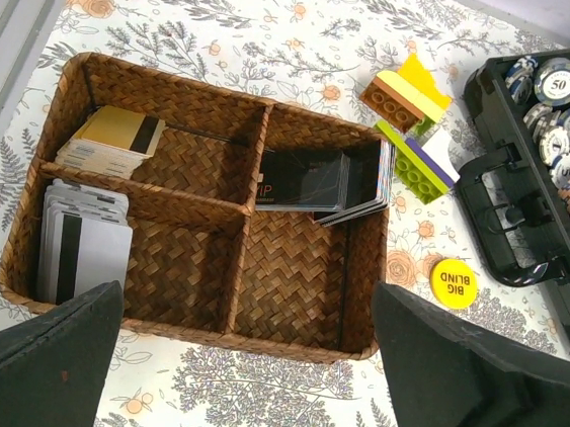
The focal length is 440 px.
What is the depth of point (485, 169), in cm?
44.3
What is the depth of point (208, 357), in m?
0.358
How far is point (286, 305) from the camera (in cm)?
38.3
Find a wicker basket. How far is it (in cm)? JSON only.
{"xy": [294, 277], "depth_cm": 39.2}
